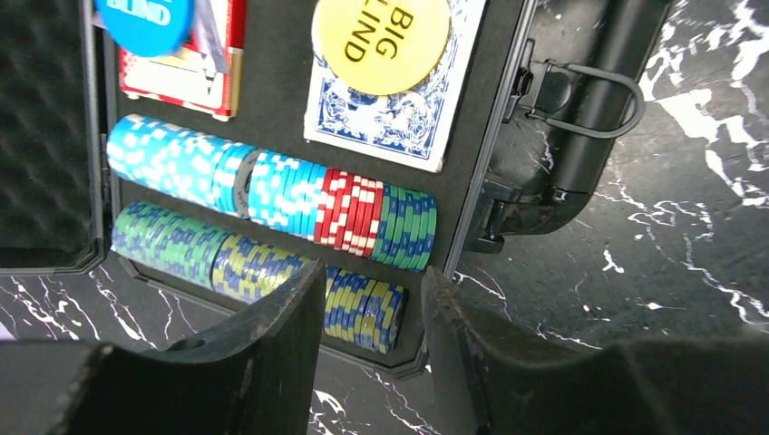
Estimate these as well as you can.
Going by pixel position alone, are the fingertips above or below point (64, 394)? In the photo, the fingertips are above point (64, 394).
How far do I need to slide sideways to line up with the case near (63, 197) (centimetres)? Probably 19.6 cm to the left.
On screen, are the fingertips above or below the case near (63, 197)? The fingertips appear below the case near (63, 197) in the photo.
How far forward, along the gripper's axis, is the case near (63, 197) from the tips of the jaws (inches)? 3.4 in along the approach axis.
